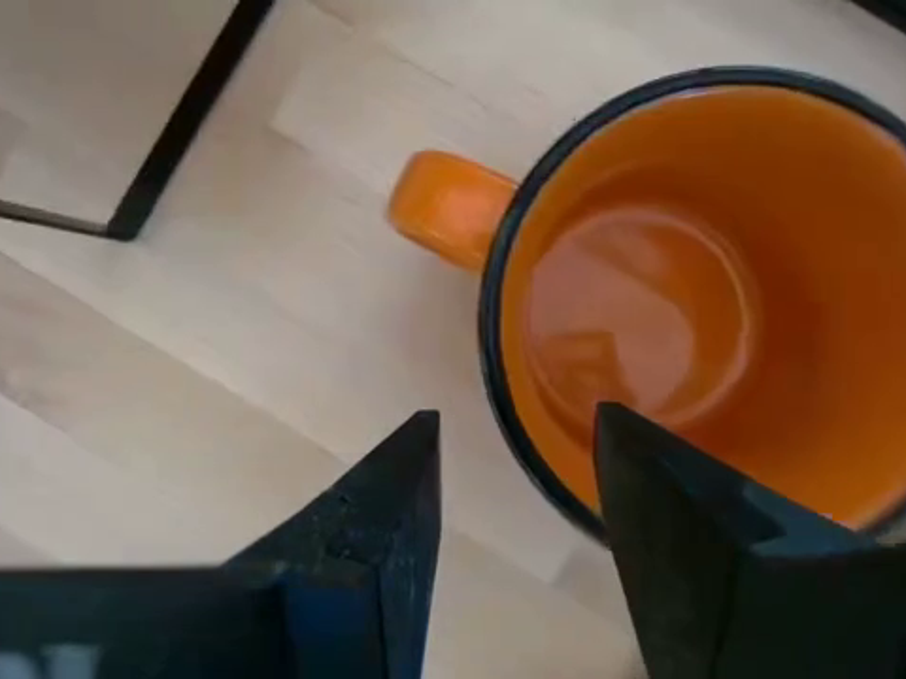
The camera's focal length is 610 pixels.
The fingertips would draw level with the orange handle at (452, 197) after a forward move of 2 inches.
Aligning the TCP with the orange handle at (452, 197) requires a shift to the left.
